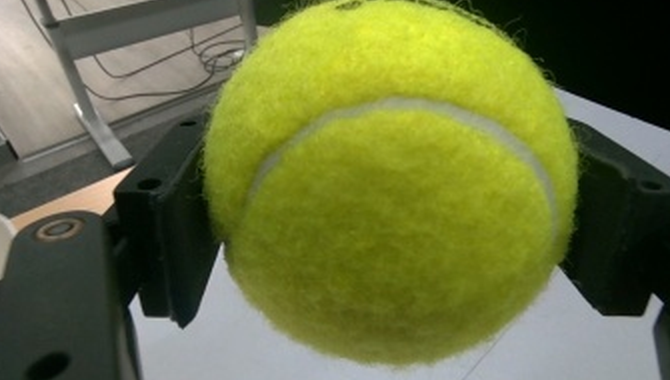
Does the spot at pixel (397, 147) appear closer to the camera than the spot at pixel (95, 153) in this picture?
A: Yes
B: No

A

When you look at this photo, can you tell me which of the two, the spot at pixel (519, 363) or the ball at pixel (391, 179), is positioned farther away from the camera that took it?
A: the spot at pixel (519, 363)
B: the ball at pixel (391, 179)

A

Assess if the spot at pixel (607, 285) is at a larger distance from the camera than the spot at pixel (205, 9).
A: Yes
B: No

B

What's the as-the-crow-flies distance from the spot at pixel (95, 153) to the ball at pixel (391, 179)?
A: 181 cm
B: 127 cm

A

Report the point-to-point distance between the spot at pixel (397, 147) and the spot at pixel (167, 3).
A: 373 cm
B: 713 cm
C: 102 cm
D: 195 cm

D

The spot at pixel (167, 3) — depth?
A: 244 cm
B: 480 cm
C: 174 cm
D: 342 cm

C

